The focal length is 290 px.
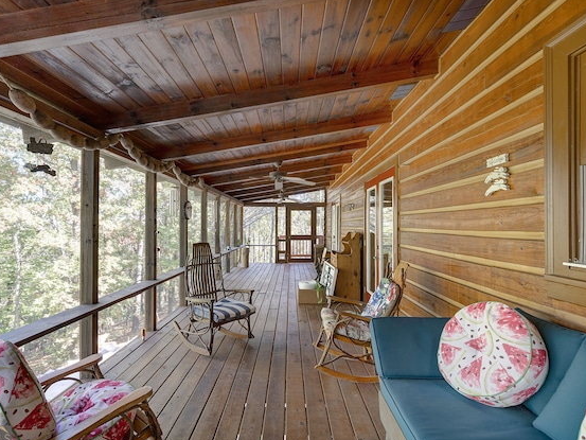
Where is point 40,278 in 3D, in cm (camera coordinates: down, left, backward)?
(100, 432, -479)

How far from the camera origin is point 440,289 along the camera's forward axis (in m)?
2.56

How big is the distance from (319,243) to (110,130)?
8.35m

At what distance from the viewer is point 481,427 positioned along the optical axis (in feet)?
4.25

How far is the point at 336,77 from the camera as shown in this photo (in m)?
2.61

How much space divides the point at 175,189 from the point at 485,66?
4.55 metres

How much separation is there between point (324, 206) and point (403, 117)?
7023 millimetres

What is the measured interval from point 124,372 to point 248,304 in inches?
55.8

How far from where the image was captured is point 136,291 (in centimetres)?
312

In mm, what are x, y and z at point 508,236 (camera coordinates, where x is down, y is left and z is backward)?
(103, -1287, -1786)

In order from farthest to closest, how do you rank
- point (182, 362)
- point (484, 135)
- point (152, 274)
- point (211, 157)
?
point (211, 157)
point (152, 274)
point (182, 362)
point (484, 135)

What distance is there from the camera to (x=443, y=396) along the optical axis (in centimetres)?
154

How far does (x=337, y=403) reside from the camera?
2.22 meters

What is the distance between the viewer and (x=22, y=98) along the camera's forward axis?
1.68 meters

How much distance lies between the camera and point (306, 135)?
13.0ft

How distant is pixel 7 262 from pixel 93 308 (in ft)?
9.66

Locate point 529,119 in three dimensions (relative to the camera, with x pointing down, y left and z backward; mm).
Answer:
(-552, -1293, -1642)

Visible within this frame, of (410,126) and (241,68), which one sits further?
(410,126)

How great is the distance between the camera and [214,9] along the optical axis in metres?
1.40

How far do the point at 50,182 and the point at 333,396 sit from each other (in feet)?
17.5

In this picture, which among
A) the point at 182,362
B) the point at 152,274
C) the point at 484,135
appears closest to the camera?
the point at 484,135

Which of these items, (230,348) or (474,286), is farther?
(230,348)

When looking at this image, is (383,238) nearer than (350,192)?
Yes
